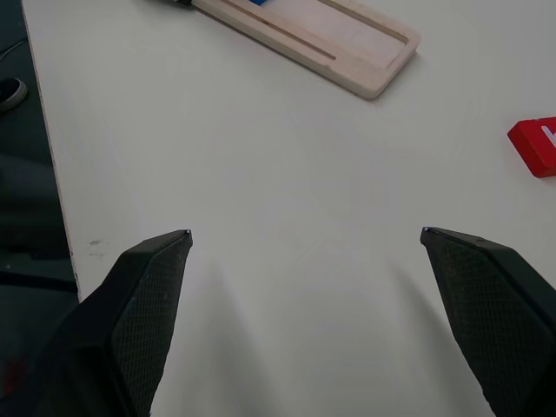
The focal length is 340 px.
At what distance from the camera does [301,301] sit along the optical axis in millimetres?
131

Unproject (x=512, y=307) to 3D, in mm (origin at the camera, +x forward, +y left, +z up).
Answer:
(65, -46, -19)

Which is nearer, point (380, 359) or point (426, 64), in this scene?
point (380, 359)

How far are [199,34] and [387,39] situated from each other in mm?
112

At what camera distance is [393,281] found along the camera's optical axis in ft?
0.44

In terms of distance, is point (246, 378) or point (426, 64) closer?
point (246, 378)

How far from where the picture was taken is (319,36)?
0.20 metres

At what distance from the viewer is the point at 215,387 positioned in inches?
4.43

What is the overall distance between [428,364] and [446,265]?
0.05 metres

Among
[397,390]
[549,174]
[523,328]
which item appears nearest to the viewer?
[523,328]

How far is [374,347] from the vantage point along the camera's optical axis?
12.2cm

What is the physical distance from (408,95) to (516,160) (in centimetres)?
6.3

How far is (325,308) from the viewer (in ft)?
0.42

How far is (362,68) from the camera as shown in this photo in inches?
7.52

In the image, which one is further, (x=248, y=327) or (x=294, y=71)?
(x=294, y=71)

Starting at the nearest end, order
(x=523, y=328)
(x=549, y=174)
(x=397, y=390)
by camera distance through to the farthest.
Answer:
(x=523, y=328)
(x=397, y=390)
(x=549, y=174)

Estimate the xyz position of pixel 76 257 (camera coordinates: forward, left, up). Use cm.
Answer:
(13.8, 8.0, -2.0)

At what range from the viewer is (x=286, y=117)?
171mm

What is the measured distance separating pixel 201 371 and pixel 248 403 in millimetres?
19

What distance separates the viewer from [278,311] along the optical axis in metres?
0.13

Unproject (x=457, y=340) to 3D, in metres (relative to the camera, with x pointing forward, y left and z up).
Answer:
(0.085, -0.046, -0.033)
